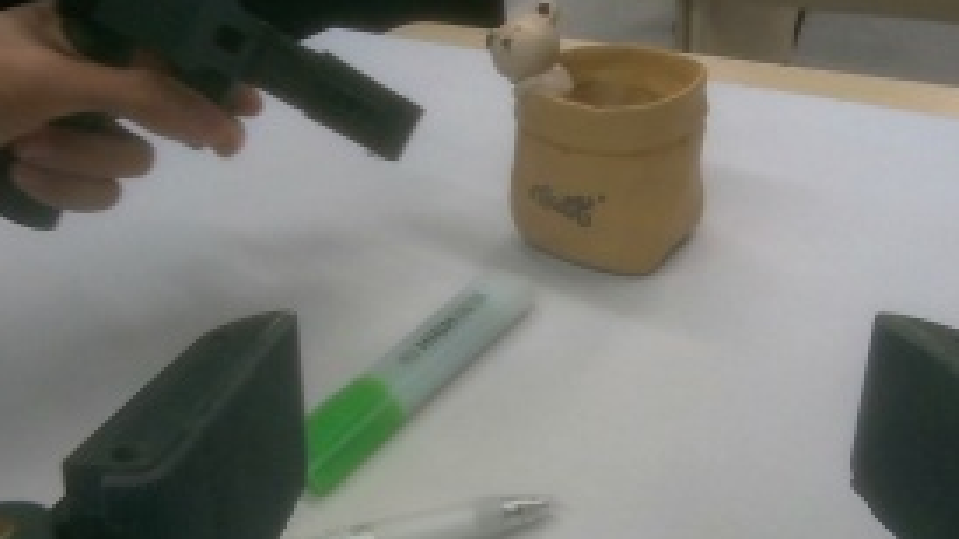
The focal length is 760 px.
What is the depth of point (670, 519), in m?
0.23
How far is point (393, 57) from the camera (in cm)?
59.3
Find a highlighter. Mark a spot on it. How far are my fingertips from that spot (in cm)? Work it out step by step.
Where the fingertips would meet: at (570, 345), depth ≈ 11.2 cm
Highlighter: at (358, 418), depth ≈ 25.5 cm
Ahead = object depth - fingertip depth = 25.5 - 11.2 = 14.3 cm
Right of the fingertips ≈ -5.9 cm
Down from the fingertips ≈ 3.3 cm
Distance = sqrt(ahead^2 + right^2 + down^2) = sqrt(14.3^2 + (-5.9)^2 + 3.3^2) = 15.8 cm
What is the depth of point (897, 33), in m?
2.36
